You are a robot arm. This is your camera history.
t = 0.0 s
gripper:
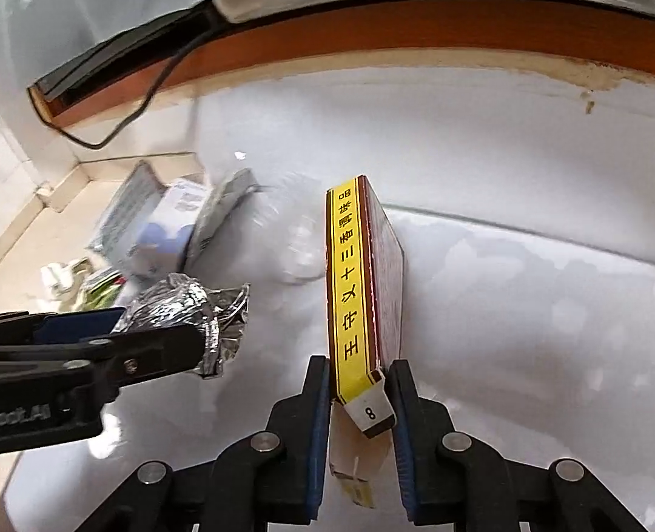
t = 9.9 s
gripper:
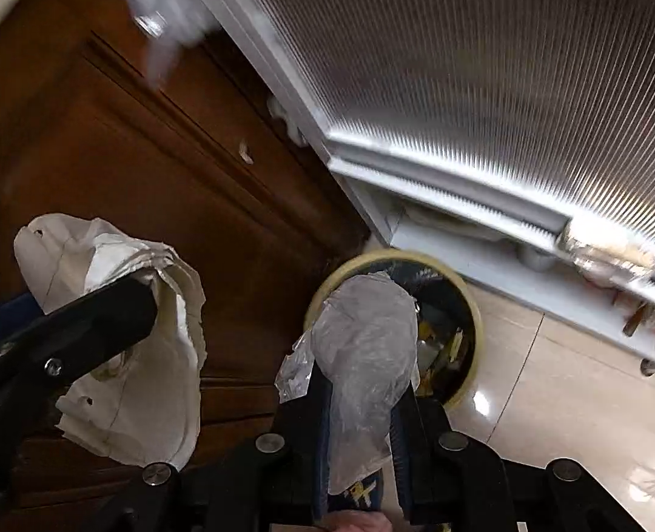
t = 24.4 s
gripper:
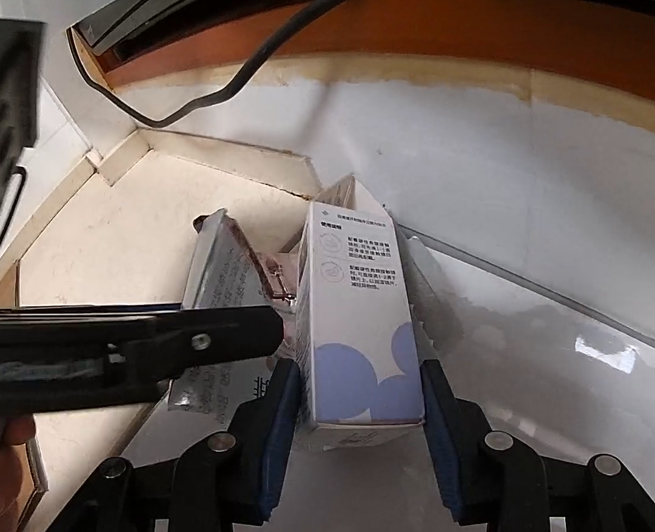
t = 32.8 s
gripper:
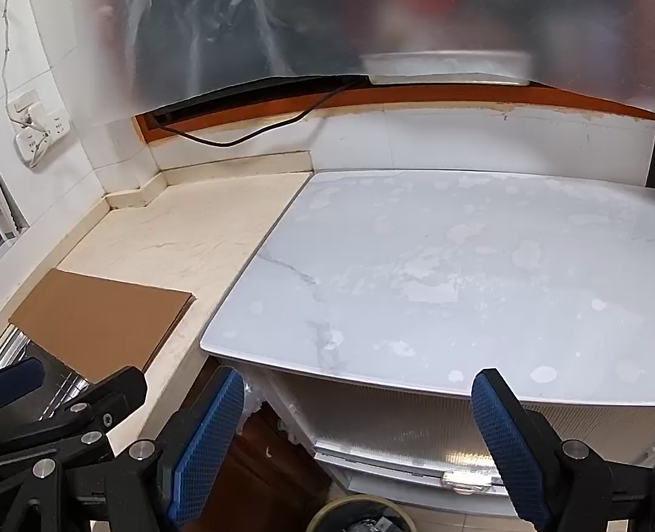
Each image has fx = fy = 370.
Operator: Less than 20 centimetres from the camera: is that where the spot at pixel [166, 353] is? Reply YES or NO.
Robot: NO
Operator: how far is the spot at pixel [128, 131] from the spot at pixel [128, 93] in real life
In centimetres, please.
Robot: 12.4 centimetres
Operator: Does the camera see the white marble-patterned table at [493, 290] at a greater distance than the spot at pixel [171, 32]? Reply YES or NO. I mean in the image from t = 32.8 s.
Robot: NO
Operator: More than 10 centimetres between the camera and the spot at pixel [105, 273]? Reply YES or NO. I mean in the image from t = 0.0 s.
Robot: YES
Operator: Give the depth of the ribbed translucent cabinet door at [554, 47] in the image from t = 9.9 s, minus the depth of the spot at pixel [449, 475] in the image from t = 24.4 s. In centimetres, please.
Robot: 6.2 centimetres
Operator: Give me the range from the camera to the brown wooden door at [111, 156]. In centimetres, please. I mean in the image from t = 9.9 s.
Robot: 24.0 centimetres
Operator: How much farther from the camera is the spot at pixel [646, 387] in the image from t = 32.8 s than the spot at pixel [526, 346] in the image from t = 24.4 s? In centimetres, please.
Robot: 10.1 centimetres
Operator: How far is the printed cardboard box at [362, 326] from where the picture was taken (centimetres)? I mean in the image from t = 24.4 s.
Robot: 11.7 centimetres
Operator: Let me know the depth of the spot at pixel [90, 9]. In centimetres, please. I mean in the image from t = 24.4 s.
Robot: 15.1 centimetres
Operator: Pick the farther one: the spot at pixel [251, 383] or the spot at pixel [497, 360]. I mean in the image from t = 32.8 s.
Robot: the spot at pixel [251, 383]
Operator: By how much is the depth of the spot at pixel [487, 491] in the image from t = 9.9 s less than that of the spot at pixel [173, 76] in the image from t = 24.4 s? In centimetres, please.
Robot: 22.2 centimetres
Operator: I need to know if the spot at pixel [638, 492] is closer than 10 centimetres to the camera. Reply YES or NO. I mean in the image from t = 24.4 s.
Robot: YES
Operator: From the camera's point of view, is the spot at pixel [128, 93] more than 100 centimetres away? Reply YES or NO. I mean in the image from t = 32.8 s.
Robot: NO
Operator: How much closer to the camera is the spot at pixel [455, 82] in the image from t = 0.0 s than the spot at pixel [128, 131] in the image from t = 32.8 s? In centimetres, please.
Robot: 55.5 centimetres
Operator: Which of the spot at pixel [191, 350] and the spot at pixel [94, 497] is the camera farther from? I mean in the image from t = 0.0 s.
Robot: the spot at pixel [94, 497]
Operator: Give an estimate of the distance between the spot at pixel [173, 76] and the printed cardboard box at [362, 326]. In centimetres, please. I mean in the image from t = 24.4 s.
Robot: 28.6 centimetres
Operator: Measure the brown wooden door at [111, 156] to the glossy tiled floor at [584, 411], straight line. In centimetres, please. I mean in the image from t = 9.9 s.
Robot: 78.4 centimetres
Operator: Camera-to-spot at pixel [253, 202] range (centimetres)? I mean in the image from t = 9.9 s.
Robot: 40.6 centimetres
